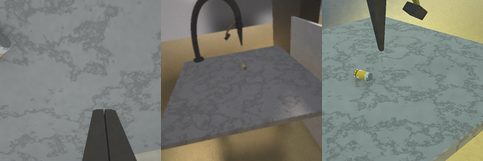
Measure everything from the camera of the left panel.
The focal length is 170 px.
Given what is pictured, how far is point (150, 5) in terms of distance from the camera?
18.9 centimetres

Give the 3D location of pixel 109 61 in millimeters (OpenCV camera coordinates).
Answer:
(41, -27, 239)

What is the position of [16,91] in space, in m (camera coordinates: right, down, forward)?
(-0.103, 0.017, 0.273)

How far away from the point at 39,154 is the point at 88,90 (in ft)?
0.79

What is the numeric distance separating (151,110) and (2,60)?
10.61 inches

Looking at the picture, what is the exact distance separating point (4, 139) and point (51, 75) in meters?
0.21

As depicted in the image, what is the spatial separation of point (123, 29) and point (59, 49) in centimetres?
8.7

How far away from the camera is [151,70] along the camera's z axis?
0.25 m

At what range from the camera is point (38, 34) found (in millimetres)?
210

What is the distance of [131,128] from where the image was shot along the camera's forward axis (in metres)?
0.35

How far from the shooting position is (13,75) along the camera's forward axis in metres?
0.25

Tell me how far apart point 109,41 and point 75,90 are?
10.0 centimetres

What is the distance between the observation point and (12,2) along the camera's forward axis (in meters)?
0.19

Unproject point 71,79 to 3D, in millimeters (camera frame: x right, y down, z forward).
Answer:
(-14, -1, 259)

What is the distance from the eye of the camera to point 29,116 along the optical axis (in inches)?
12.38

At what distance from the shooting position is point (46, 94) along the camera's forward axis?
0.914ft

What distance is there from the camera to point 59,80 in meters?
0.26
